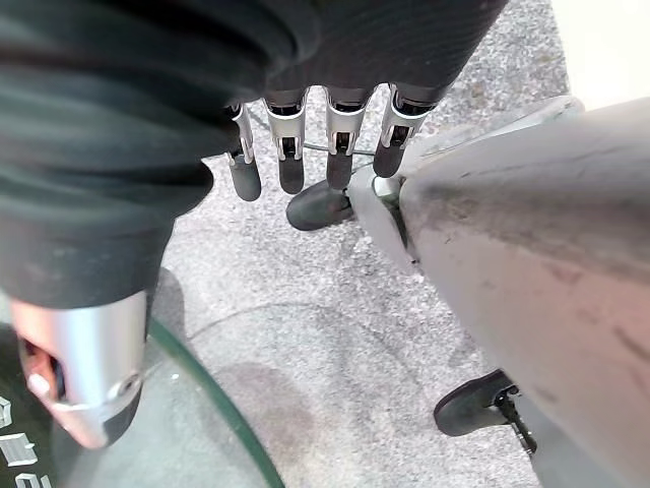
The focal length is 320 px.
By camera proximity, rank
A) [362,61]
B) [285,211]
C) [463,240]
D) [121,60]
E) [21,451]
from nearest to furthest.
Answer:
[121,60], [362,61], [463,240], [21,451], [285,211]

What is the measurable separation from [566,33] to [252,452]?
26.57 inches

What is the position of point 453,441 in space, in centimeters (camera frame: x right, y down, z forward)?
(27.5, 33.9, 61.0)

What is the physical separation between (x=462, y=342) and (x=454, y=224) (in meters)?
0.53

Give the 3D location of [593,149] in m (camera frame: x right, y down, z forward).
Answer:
(0.068, -0.027, 0.076)

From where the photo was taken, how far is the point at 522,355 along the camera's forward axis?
0.09 meters

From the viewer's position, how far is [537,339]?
8.0cm

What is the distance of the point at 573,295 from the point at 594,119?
0.06 meters

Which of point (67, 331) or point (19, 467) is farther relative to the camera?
point (19, 467)

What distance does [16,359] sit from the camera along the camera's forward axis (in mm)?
201

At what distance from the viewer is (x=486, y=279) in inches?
3.92

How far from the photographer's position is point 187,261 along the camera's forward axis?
59.8 centimetres

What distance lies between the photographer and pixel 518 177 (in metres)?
0.09

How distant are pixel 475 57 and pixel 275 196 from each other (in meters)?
0.37

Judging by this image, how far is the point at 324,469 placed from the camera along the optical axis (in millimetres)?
644

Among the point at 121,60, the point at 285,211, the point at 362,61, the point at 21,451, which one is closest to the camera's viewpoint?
the point at 121,60

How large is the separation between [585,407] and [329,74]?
0.305 ft

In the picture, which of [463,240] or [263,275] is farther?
[263,275]

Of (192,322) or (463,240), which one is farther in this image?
(192,322)

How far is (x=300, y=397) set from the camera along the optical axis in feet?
2.02

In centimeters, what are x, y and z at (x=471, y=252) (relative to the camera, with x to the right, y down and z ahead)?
(5.5, -0.3, 10.7)

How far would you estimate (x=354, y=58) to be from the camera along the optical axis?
67 mm

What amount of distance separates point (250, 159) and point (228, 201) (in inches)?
17.90
